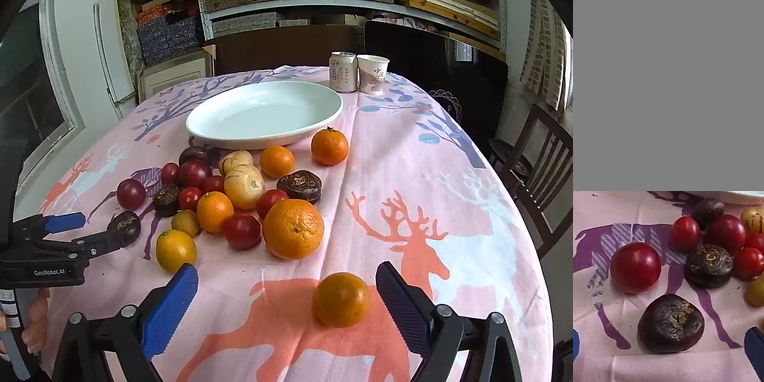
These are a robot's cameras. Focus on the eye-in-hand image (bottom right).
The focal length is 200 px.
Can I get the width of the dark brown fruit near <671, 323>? 1.7 in
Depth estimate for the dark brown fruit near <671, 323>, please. 5.2 in
